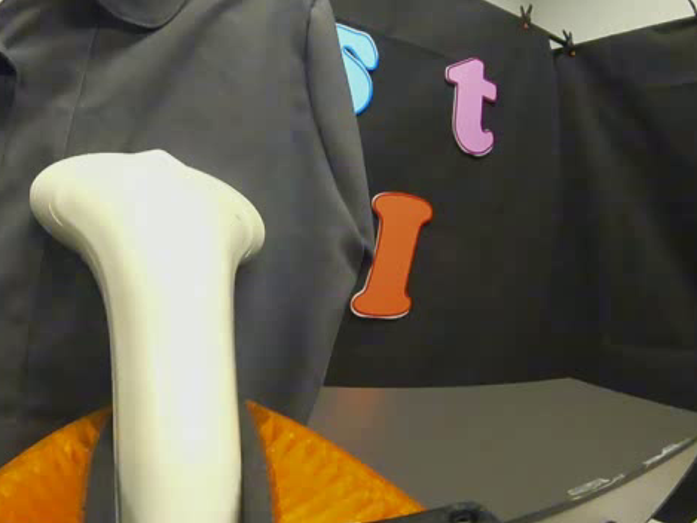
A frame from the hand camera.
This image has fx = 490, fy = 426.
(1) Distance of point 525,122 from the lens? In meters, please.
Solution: 1.359 m
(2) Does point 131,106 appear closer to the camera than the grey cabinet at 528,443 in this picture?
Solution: yes
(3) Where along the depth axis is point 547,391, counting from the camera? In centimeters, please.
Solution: 67.0 cm
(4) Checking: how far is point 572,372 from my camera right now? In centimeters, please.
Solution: 131.6 cm
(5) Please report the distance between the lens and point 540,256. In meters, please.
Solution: 1.380 m
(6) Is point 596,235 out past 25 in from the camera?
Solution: yes
